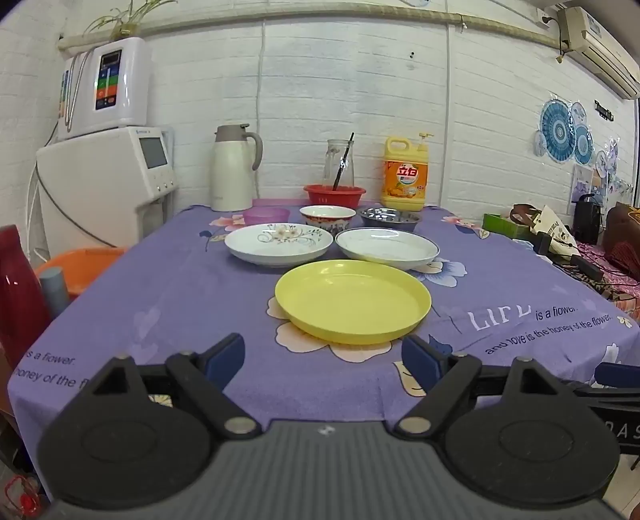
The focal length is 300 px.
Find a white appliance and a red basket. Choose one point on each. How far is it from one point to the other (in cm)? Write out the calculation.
White appliance: at (110, 179), depth ≈ 62.6 cm
Red basket: at (347, 195), depth ≈ 81.3 cm
Offset across the image ≈ 65.1 cm
Depth offset = 81.3 - 62.6 = 18.7 cm
Distance = √(offset across the image² + depth offset²) = √(65.1² + 18.7²) = 67.7 cm
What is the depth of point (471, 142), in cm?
98.4
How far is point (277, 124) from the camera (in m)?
0.876
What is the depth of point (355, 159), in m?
0.967
